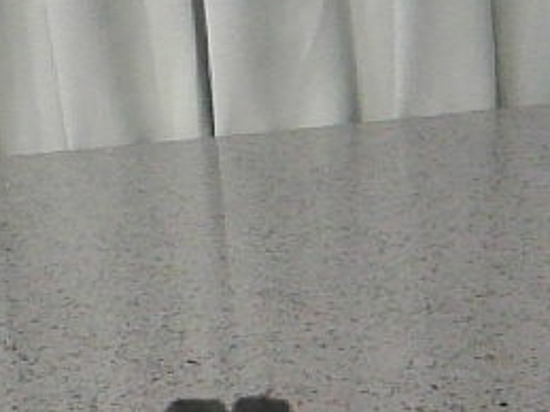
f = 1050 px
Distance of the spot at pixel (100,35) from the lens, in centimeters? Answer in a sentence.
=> The depth of the spot at pixel (100,35) is 79.0 centimeters.
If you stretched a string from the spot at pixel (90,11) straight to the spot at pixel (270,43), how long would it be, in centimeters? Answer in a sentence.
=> The distance from the spot at pixel (90,11) to the spot at pixel (270,43) is 13.8 centimeters.
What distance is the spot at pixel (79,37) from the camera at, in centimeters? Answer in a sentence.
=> The spot at pixel (79,37) is at a depth of 78.6 centimeters.
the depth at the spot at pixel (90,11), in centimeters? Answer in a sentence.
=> Relative to the camera, the spot at pixel (90,11) sits at a depth of 78.2 centimeters.
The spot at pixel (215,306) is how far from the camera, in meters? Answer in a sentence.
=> In this image, the depth of the spot at pixel (215,306) is roughly 0.509 meters.
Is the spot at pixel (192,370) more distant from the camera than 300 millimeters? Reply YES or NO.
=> YES.
